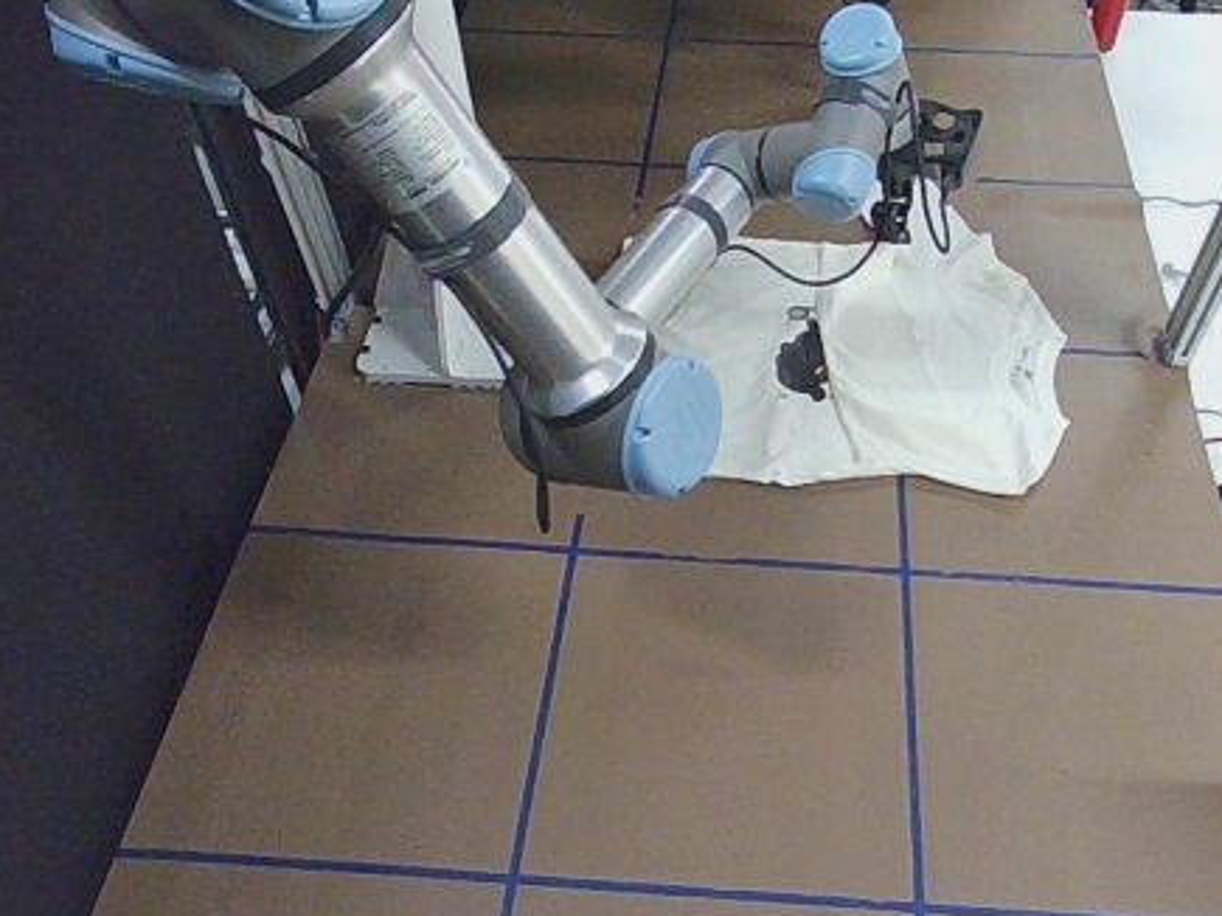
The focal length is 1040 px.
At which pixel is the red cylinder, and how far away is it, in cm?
(1111, 4), 204.6 cm
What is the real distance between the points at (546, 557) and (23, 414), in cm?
53.9
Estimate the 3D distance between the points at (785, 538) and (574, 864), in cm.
46.7
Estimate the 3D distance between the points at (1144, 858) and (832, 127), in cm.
78.1
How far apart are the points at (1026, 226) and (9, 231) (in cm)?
134.7
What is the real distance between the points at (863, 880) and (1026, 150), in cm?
132.0
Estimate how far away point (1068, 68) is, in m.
1.90
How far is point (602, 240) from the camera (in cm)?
160.4
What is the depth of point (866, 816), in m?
1.06
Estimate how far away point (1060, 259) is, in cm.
157.8
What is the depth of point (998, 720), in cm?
112.4
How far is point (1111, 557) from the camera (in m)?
1.25
